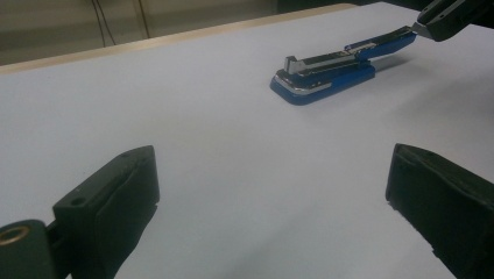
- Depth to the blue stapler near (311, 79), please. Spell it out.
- eleven inches
